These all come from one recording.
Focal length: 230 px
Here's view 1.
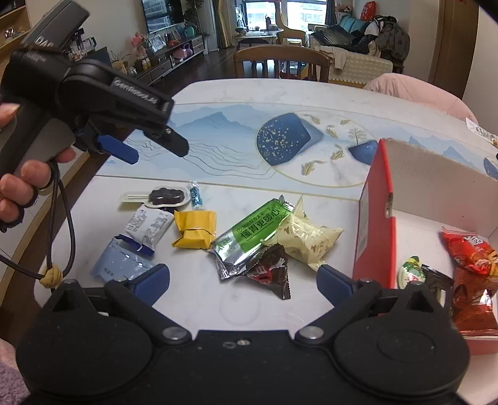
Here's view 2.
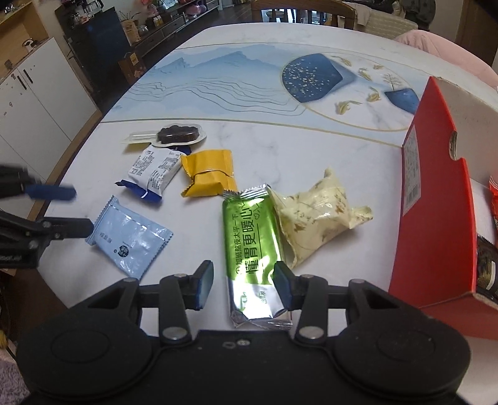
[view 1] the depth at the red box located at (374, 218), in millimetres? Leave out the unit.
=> 212
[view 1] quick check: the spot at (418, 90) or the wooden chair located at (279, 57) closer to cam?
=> spot at (418, 90)
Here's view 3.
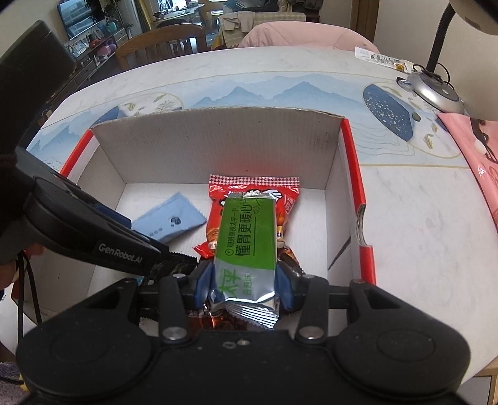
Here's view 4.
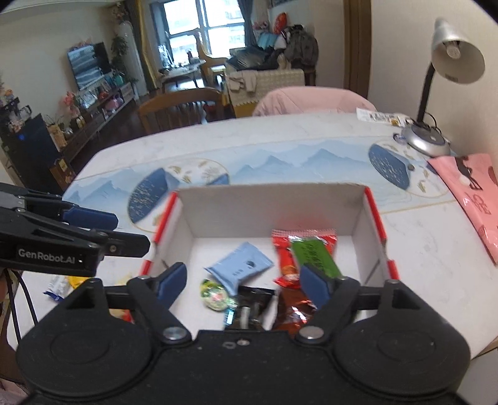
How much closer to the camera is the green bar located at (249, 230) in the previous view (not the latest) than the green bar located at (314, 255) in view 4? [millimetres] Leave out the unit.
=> 121
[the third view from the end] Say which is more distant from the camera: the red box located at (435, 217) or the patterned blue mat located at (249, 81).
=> patterned blue mat
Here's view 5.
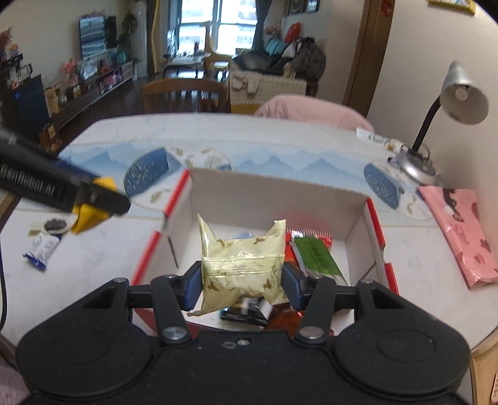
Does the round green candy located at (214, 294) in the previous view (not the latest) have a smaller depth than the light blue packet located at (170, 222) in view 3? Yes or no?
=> no
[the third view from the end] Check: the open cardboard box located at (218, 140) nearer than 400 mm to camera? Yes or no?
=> yes
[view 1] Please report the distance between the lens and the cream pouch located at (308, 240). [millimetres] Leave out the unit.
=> 227
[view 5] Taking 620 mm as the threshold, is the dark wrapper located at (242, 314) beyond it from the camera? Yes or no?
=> no
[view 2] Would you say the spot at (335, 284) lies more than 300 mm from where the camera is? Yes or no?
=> no
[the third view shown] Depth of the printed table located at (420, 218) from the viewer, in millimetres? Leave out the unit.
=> 236
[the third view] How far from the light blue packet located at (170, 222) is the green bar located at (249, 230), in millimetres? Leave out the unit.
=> 118
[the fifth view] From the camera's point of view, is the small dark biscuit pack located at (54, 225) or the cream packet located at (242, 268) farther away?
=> small dark biscuit pack
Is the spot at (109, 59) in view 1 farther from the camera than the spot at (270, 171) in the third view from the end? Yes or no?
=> yes
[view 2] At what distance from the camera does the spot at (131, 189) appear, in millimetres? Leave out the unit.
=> 235
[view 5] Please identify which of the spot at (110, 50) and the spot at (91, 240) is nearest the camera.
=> spot at (91, 240)
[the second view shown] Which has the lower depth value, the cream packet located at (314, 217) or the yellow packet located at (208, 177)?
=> cream packet
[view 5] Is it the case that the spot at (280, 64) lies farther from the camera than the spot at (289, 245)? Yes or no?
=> yes
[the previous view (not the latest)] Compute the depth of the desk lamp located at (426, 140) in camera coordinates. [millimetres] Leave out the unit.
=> 498
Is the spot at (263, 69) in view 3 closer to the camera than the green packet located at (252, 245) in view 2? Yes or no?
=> no
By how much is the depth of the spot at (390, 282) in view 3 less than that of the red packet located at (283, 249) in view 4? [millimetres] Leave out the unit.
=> 125
